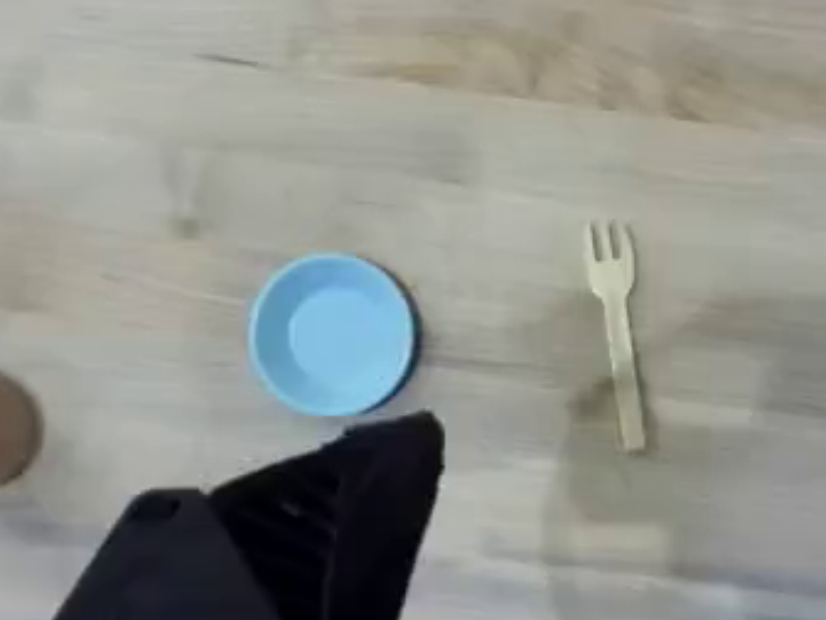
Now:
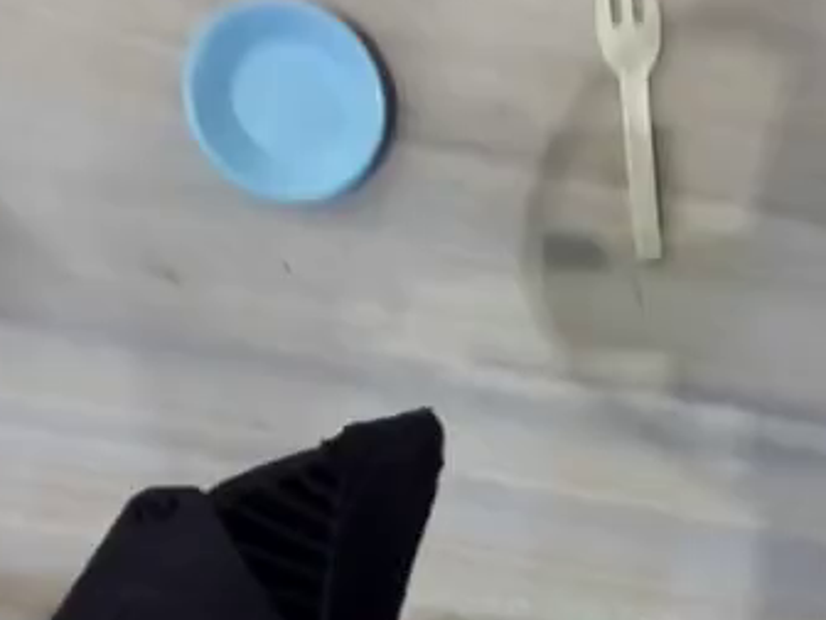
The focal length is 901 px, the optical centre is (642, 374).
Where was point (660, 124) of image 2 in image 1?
[639, 343]
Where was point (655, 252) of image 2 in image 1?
[639, 443]
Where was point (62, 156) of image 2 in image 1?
[140, 392]
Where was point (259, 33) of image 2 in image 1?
[314, 285]
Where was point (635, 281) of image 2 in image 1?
[623, 469]
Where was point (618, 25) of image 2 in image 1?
[600, 262]
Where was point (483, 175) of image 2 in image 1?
[493, 388]
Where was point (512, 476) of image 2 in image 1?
out of view
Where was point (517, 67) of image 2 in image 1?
[520, 301]
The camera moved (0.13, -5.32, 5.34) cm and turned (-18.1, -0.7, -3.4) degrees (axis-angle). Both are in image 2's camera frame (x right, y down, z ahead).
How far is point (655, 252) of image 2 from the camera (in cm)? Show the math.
Match in image 1: (639, 443)
Lens distortion: small
With the camera's turn undone = (639, 443) rotated by (18.1, 0.7, 3.4) degrees = (655, 154)
Disparity in y = 154 - 252 = -98 px
Pixels from centre = 154 - 374 = -220 px
Depth = (focal length * move down - pixels from centre * move ahead) / disparity = (901 * (-5.32) - (-220) * 5.34) / (-98) = (-4793.32 - (-1174.8)) / (-98) = -3618.52 / (-98) = 36.9 cm
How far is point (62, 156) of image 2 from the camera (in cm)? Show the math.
Match in image 1: (140, 392)
Lens distortion: small
With the camera's turn undone = (140, 392) rotated by (18.1, 0.7, 3.4) degrees = (138, 69)
Disparity in y = 69 - 156 = -87 px
Pixels from centre = 69 - 374 = -305 px
Depth = (focal length * move down - pixels from centre * move ahead) / disparity = (901 * (-5.32) - (-305) * 5.34) / (-87) = (-4793.32 - (-1628.7)) / (-87) = -3164.62 / (-87) = 36.4 cm
